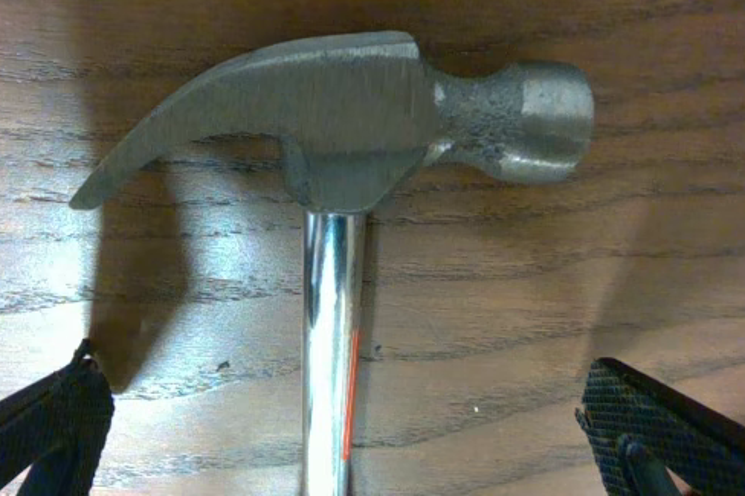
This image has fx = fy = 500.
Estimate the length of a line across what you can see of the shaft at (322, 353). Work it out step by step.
Actual size ≈ 1.0 cm
Endpoints: (302, 353), (357, 355)
Size in the image = √((357 - 302)² + (355 - 353)²) = 55 px
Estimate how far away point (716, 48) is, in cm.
7.2
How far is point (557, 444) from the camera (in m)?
0.111
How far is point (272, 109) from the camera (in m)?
0.062
